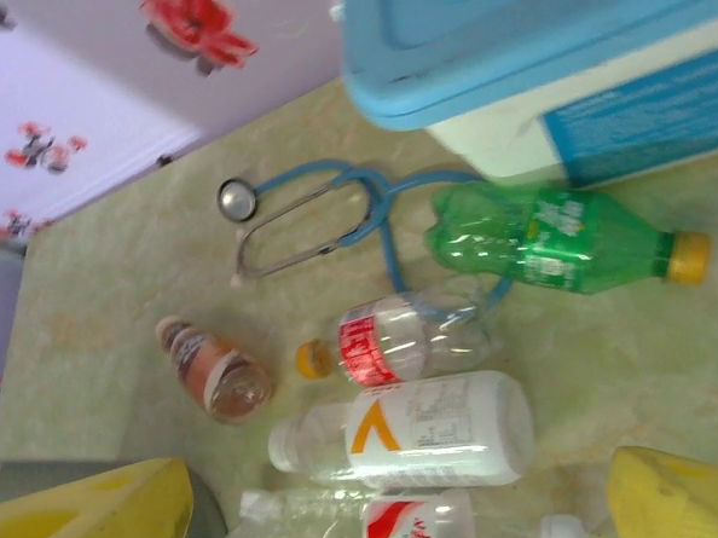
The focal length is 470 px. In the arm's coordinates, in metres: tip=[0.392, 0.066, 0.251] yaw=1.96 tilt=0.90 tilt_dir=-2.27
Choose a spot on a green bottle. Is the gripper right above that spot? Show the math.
Green bottle: pixel (555, 236)
Where the gripper would land: (594, 456)
Error right in the picture ≈ 0.007 m (as if seen from straight overhead; perspective puts the point's pixel left of the landing spot)
Error up in the picture ≈ 0.118 m
Picture right, in the arm's axes = (cos(yaw), sin(yaw)) = (cos(1.96), sin(1.96)) = (-0.379, 0.925)
Picture up, in the arm's axes = (-sin(yaw), cos(yaw)) = (-0.925, -0.379)
Move = error right × picture right + error up × picture up = 0.007 × (-0.379, 0.925) + 0.118 × (-0.925, -0.379) = (-0.112, -0.038) m
Goal = tip + move = (0.392, 0.066) + (-0.112, -0.038) = (0.280, 0.028) m
Length of the move = √((-0.112)² + (-0.038)²) = 0.118 m
Lined up (within 0.02 m)? 0.118 ≥ 0.02, so no
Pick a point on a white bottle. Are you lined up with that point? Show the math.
White bottle: pixel (422, 429)
Where the gripper would land: (594, 456)
Error right in the picture ≈ -0.081 m
Error up in the picture ≈ 0.017 m
Picture right, in the arm's axes = (cos(yaw), sin(yaw)) = (cos(1.96), sin(1.96)) = (-0.379, 0.925)
Picture up, in the arm's axes = (-sin(yaw), cos(yaw)) = (-0.925, -0.379)
Move = error right × picture right + error up × picture up = -0.081 × (-0.379, 0.925) + 0.017 × (-0.925, -0.379) = (0.015, -0.081) m
Goal = tip + move = (0.392, 0.066) + (0.015, -0.081) = (0.407, -0.015) m
Length of the move = √(0.015² + (-0.081)²) = 0.082 m
Lined up (within 0.02 m)? 0.082 ≥ 0.02, so no
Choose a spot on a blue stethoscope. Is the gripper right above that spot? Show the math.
Blue stethoscope: pixel (380, 203)
Where the gripper would land: (594, 456)
Error right in the picture ≈ -0.140 m
Error up in the picture ≈ 0.209 m
Picture right, in the arm's axes = (cos(yaw), sin(yaw)) = (cos(1.96), sin(1.96)) = (-0.379, 0.925)
Picture up, in the arm's axes = (-sin(yaw), cos(yaw)) = (-0.925, -0.379)
Move = error right × picture right + error up × picture up = -0.140 × (-0.379, 0.925) + 0.209 × (-0.925, -0.379) = (-0.140, -0.209) m
Goal = tip + move = (0.392, 0.066) + (-0.140, -0.209) = (0.252, -0.143) m
Length of the move = √((-0.140)² + (-0.209)²) = 0.252 m
Lined up (within 0.02 m)? 0.252 ≥ 0.02, so no
